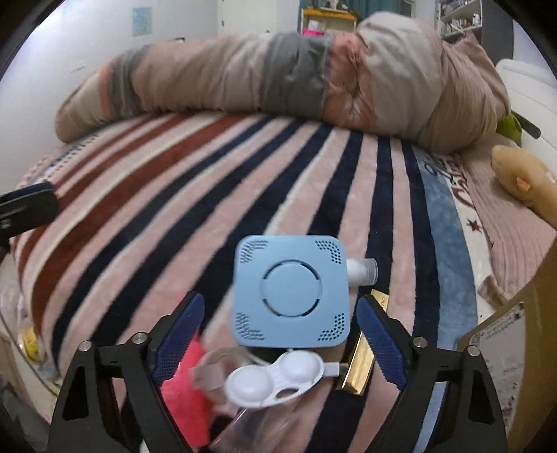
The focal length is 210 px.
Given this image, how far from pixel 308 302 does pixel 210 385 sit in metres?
0.086

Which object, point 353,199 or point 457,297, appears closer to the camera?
point 457,297

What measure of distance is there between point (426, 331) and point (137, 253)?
0.304 meters

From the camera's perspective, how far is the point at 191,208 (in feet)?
0.803

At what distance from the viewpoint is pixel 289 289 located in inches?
5.58

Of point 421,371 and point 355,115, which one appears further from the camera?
point 355,115

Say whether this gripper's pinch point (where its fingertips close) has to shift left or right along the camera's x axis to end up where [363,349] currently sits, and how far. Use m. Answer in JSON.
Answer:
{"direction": "right", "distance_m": 0.062}

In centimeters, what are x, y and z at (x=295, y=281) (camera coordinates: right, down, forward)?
(1.2, 2.9, 14.4)

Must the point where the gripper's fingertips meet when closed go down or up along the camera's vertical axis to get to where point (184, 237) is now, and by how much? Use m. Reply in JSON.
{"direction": "up", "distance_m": 0.037}

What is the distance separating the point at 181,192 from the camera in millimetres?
265

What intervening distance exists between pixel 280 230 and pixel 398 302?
14.1 centimetres

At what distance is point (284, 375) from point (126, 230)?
237 mm

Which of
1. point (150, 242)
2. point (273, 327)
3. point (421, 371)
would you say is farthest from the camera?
point (150, 242)

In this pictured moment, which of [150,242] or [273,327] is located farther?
[150,242]

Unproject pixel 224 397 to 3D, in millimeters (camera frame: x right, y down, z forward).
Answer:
(-33, 98, 102)

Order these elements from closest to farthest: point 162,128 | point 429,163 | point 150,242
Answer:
point 150,242 < point 429,163 < point 162,128

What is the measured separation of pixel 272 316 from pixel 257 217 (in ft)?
0.423

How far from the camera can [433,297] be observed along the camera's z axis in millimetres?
174

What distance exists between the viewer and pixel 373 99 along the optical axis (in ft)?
1.164

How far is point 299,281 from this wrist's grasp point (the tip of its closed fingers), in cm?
2.1

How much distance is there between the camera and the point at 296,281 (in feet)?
0.472

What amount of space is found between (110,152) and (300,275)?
0.518 metres

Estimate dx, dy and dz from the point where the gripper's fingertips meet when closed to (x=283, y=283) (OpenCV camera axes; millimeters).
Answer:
(3, -6, 14)

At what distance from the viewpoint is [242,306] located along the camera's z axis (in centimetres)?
13.7

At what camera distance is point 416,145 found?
0.438 metres

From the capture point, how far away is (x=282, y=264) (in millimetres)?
150

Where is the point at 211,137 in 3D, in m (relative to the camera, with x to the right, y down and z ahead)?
(-0.135, -0.203, 0.388)
